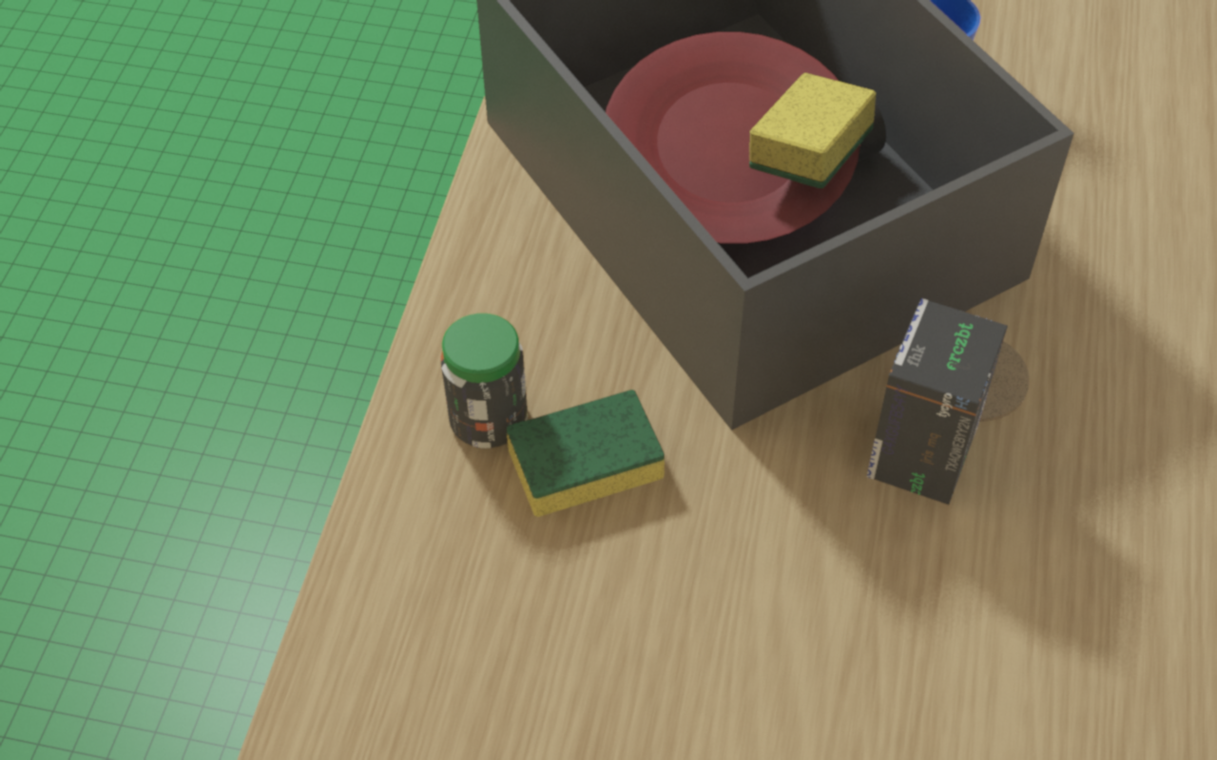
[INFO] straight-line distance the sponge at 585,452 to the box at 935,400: 0.26m
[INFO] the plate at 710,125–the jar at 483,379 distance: 0.33m
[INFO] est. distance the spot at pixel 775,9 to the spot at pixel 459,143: 1.20m
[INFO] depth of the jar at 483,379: 1.21m
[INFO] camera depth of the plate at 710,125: 1.39m
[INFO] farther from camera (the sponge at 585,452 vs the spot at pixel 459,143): the spot at pixel 459,143
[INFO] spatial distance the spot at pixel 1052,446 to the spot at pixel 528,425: 0.41m
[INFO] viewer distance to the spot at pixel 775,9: 1.55m
